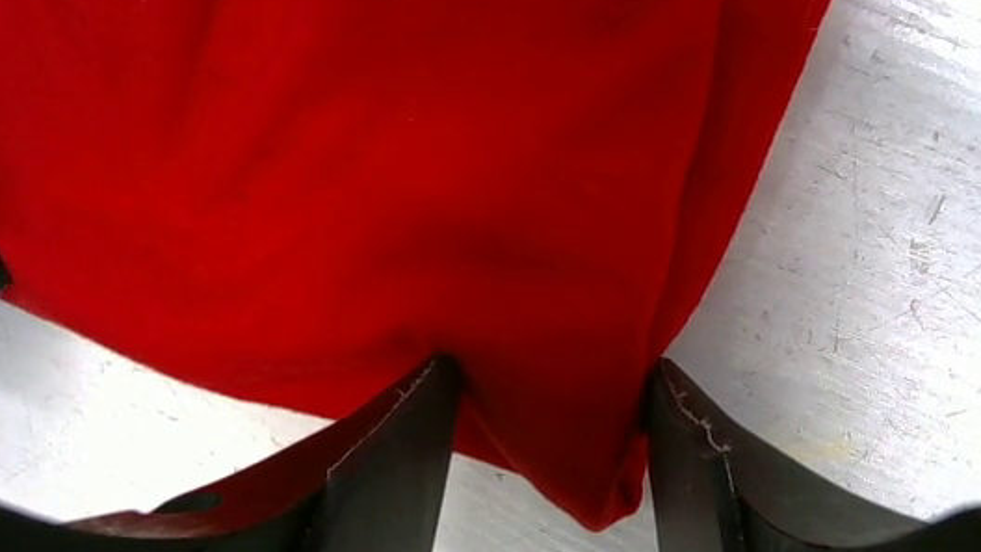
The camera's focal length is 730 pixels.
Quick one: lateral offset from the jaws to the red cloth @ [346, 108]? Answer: left by 3.9 cm
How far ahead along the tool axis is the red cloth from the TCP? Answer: 3.5 cm
